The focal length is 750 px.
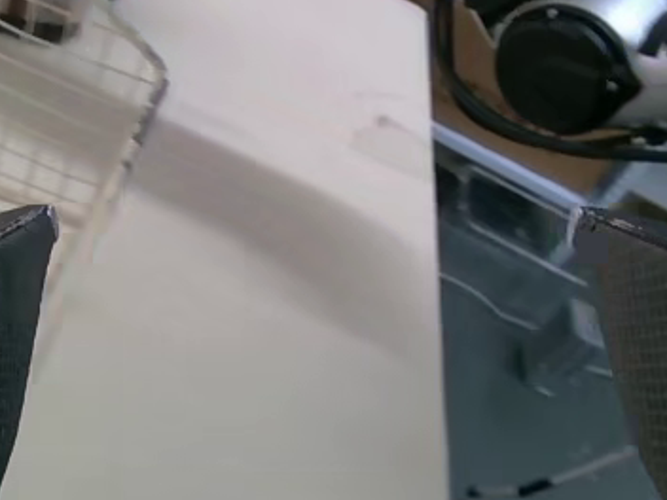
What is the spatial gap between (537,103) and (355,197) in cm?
12.7

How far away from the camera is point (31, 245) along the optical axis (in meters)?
0.087

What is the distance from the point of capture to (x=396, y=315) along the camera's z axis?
39.0 cm

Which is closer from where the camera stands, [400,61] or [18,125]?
[18,125]

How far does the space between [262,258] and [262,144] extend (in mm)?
95

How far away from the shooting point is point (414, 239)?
1.457ft

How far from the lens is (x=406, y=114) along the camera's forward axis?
0.553 m

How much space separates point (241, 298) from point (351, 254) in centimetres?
8.2

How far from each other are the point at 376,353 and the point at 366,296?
0.036 metres

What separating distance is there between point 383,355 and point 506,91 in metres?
0.139

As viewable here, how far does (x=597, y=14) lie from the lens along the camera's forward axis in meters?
0.329

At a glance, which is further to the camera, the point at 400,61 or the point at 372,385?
the point at 400,61

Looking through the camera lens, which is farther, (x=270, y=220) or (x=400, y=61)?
(x=400, y=61)

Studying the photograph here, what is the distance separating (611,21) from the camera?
1.082 feet

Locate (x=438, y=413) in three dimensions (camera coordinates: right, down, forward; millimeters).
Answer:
(47, 74, 357)

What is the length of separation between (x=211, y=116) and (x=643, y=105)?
0.749ft

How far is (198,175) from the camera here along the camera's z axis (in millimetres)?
388

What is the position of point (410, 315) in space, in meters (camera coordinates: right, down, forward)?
(0.038, 0.033, 0.395)

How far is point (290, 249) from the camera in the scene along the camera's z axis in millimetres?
385

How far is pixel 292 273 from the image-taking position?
373mm

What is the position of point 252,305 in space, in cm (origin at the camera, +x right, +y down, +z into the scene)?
(-3.7, 2.5, 34.4)
